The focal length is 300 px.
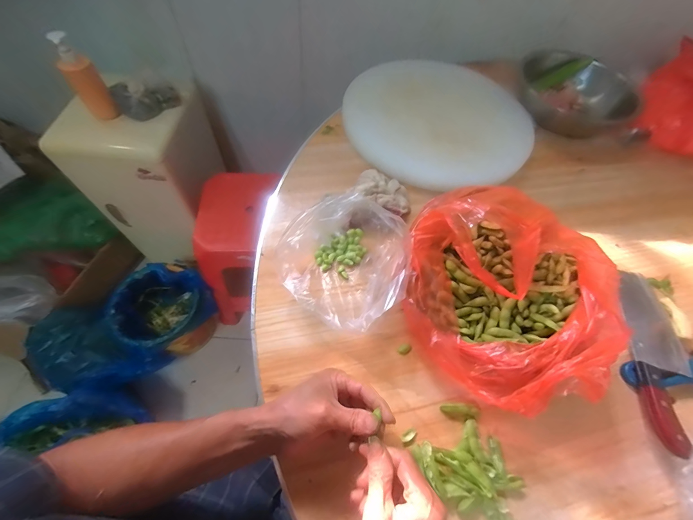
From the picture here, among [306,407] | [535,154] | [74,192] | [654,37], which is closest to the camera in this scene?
[306,407]

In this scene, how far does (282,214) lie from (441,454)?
1.432 ft

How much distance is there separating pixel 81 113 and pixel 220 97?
505 millimetres

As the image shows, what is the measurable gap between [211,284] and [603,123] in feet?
3.592

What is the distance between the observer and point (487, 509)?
35.1 cm

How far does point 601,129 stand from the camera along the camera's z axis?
0.715 metres

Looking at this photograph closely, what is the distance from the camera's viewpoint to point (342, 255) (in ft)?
1.652

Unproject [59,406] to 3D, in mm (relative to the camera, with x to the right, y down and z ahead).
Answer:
(-773, 394, 813)

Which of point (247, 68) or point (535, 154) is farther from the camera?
point (247, 68)

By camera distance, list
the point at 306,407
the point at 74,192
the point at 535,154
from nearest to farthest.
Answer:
the point at 306,407, the point at 535,154, the point at 74,192

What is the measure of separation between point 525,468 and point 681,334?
0.338m

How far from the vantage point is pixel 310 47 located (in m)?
1.178

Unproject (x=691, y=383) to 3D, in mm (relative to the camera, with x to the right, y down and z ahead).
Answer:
(495, 177, 433)

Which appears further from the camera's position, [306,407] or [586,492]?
[586,492]

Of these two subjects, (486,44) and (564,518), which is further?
(486,44)

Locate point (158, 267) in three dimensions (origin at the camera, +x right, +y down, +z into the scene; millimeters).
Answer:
(-599, 24, 959)

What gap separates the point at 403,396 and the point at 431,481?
0.311ft

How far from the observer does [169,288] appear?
3.434ft

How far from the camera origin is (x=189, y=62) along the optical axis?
90.9 cm

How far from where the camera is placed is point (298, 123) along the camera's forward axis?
144.6 centimetres

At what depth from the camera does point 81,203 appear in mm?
1008

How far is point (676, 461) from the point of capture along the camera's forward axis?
0.385 meters

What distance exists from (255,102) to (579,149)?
112.6 centimetres
